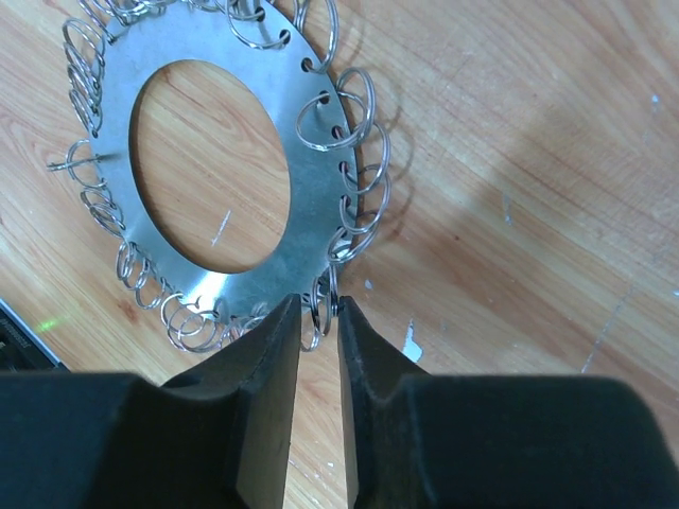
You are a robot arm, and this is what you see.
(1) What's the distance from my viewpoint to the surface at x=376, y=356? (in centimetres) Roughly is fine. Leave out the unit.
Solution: 9
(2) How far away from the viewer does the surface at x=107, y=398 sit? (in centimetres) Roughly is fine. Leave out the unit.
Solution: 3
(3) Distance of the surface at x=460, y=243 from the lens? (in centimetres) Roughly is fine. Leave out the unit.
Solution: 13
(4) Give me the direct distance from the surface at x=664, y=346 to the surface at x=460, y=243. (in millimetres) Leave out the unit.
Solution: 60
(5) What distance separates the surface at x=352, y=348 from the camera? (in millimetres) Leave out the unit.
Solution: 95
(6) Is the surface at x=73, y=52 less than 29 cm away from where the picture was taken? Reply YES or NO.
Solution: YES
